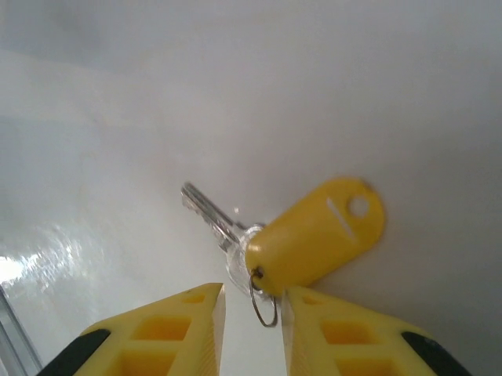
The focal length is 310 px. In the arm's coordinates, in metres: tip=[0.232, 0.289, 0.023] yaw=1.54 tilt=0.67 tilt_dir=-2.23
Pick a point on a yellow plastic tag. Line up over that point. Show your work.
Yellow plastic tag: pixel (318, 233)
Where the gripper would land: (267, 288)
Offset right in the picture ≈ 0.016 m
Offset up in the picture ≈ 0.021 m
Picture right, in the arm's axes = (cos(yaw), sin(yaw)) = (cos(1.54), sin(1.54)) = (0.031, 1.000)
Picture up, in the arm's axes = (-sin(yaw), cos(yaw)) = (-1.000, 0.031)
Move = offset right * picture right + offset up * picture up = 0.016 * (0.031, 1.000) + 0.021 * (-1.000, 0.031) = (-0.021, 0.017) m
Target = tip + move = (0.232, 0.289) + (-0.021, 0.017) = (0.211, 0.306) m
Length of the move = sqrt((-0.021)^2 + 0.017^2) = 0.027 m
Lined up before moving (within 0.02 m)? 0.027 >= 0.02, so no
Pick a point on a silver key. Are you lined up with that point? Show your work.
Silver key: pixel (210, 214)
Where the gripper would land: (267, 288)
Offset right in the picture ≈ -0.027 m
Offset up in the picture ≈ 0.021 m
Picture right, in the arm's axes = (cos(yaw), sin(yaw)) = (cos(1.54), sin(1.54)) = (0.031, 1.000)
Picture up, in the arm's axes = (-sin(yaw), cos(yaw)) = (-1.000, 0.031)
Move = offset right * picture right + offset up * picture up = -0.027 * (0.031, 1.000) + 0.021 * (-1.000, 0.031) = (-0.022, -0.026) m
Target = tip + move = (0.232, 0.289) + (-0.022, -0.026) = (0.210, 0.263) m
Length of the move = sqrt((-0.022)^2 + (-0.026)^2) = 0.034 m
Lined up (within 0.02 m)? 0.034 >= 0.02, so no
